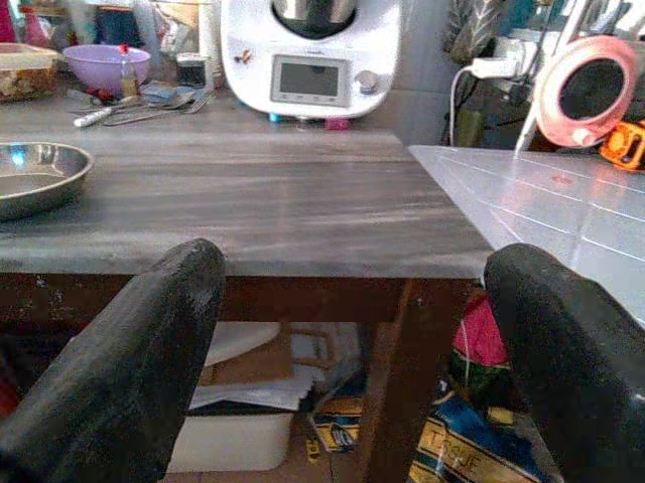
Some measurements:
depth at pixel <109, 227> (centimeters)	32.6
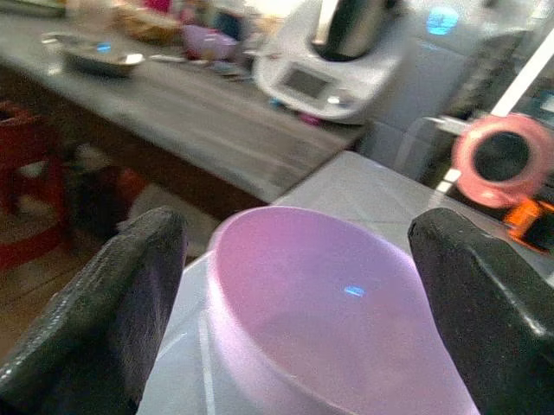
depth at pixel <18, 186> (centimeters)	91.7
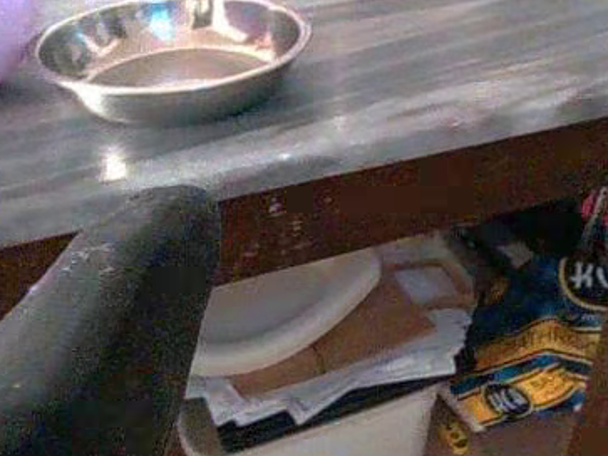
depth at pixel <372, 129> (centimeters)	32.7
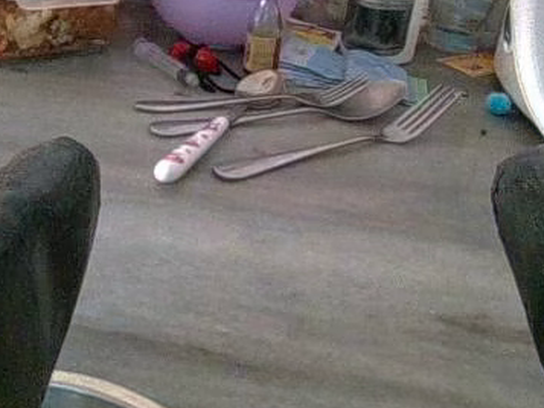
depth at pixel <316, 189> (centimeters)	34.5
